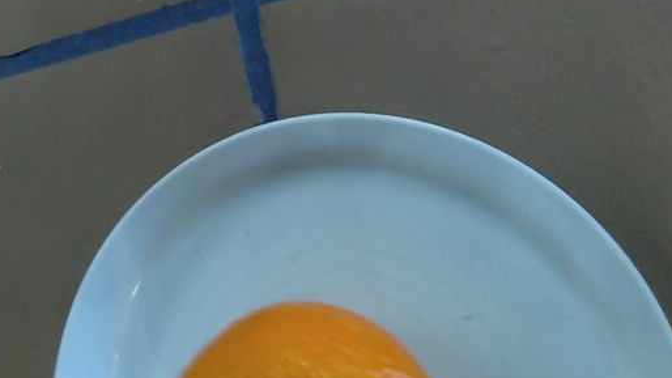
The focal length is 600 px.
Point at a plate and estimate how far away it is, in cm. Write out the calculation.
Position in the image: (398, 220)
Opposite edges: (83, 281), (643, 281)
Apparent span = 643 − 83 = 560 px
Real span ≈ 16.8 cm
Distance = focal length × real span ÷ apparent span = 600 × 16.8 ÷ 560 = 18.0 cm
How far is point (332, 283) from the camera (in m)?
0.200
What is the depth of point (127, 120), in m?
0.229
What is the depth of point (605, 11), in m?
0.194
